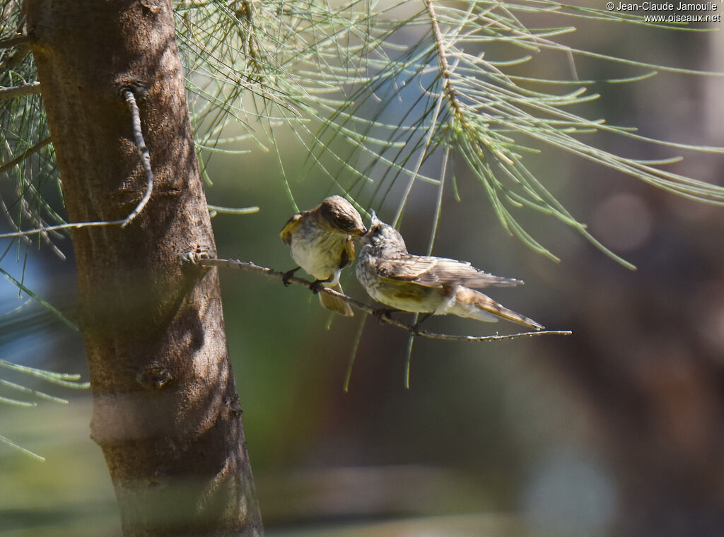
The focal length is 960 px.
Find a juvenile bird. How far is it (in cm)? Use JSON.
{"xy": [427, 280], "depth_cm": 62.2}
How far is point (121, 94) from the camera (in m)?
0.581
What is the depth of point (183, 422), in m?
0.592
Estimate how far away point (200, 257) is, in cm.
60.5
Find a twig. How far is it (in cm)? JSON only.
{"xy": [356, 302], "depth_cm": 54.7}
